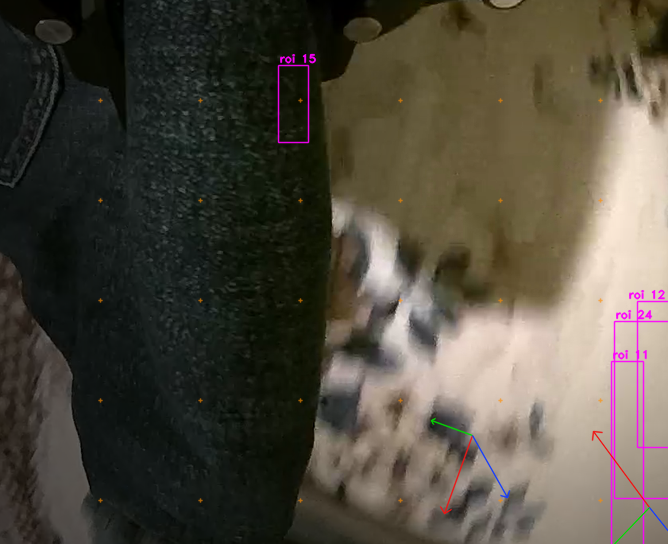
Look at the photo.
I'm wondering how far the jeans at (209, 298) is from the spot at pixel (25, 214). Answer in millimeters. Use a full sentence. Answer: The straight-line distance between the spot at pixel (25, 214) and the jeans at (209, 298) is 136 mm.
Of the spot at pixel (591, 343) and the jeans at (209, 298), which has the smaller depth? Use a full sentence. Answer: Of the spot at pixel (591, 343) and the jeans at (209, 298), the one in front from the camera's view is the jeans at (209, 298).
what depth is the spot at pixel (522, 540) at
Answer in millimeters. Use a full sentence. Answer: Relative to the camera, the spot at pixel (522, 540) sits at a depth of 306 mm.
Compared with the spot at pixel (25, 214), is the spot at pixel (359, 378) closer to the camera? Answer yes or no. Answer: no
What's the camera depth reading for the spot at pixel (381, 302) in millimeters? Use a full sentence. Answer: Looking through the camera, the spot at pixel (381, 302) is about 315 mm away.
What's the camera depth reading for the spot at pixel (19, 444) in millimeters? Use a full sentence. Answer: The camera sees the spot at pixel (19, 444) at a depth of 546 mm.
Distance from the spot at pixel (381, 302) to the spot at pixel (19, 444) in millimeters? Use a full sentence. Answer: The actual distance between the spot at pixel (19, 444) and the spot at pixel (381, 302) is close to 560 mm.
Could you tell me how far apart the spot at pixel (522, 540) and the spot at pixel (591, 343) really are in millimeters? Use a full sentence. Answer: The Euclidean distance from the spot at pixel (522, 540) to the spot at pixel (591, 343) measures 156 mm.
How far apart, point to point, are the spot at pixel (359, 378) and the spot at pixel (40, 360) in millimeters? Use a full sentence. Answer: Going straight from the spot at pixel (359, 378) to the spot at pixel (40, 360) covers 371 mm.
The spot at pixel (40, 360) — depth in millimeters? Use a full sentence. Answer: From the lens, the spot at pixel (40, 360) is about 467 mm away.
